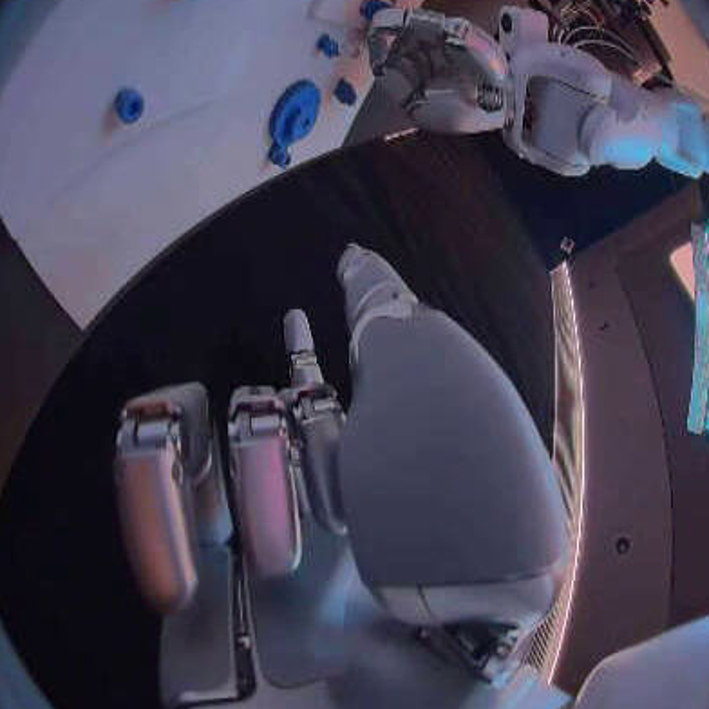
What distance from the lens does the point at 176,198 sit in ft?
0.523

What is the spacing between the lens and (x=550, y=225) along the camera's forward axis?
73.35 inches

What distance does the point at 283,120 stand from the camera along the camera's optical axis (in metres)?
0.186

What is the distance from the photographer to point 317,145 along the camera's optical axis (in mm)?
293

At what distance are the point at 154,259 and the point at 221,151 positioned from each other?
0.333 feet

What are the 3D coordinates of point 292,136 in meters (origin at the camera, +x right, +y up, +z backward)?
(-0.064, 0.175, -0.206)

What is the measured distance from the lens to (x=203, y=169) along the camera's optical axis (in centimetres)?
16.4

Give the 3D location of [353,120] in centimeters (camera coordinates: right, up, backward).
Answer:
(-0.5, 28.6, -30.9)

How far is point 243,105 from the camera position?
147 millimetres

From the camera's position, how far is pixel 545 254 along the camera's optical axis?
1.989 metres

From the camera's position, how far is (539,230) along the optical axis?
1939mm

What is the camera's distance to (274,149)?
219 mm

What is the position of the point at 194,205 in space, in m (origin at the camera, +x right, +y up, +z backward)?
(-0.151, 0.113, -0.187)
